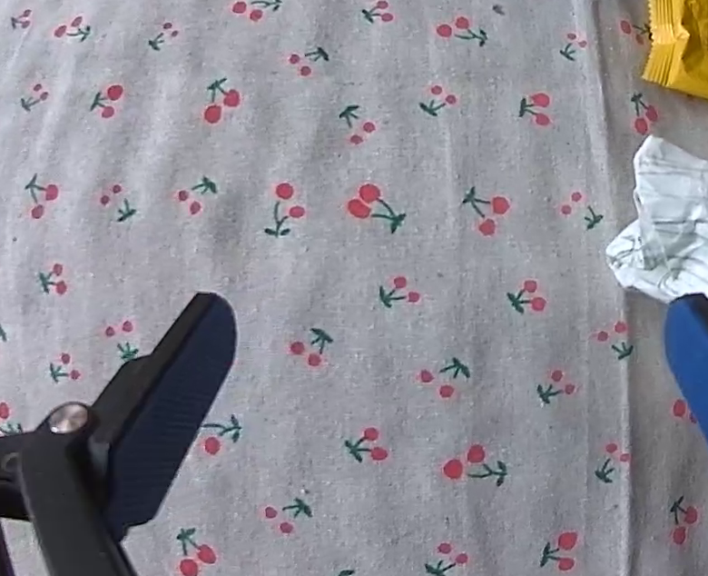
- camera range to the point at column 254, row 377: 0.169 m
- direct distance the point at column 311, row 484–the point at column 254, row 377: 0.037 m
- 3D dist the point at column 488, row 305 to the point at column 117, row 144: 0.138 m
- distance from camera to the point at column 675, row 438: 0.162 m
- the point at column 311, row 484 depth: 0.163 m
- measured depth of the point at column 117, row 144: 0.182 m
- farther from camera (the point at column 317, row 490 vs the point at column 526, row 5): the point at column 526, row 5
